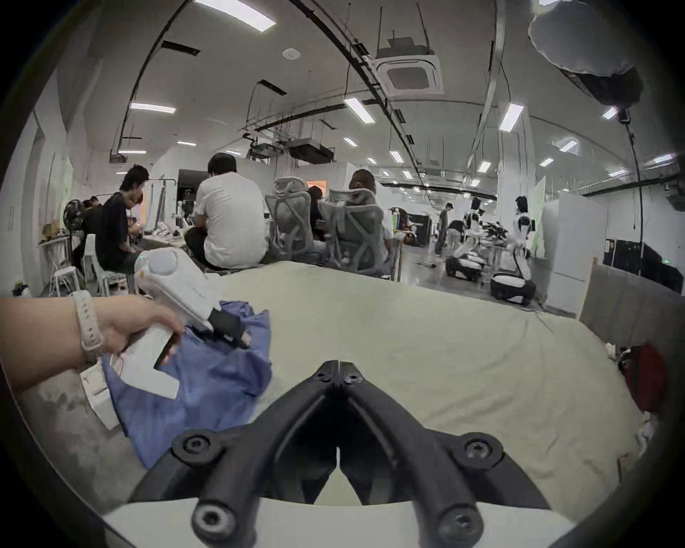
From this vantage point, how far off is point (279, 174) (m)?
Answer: 7.018 metres
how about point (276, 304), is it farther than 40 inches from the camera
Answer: No
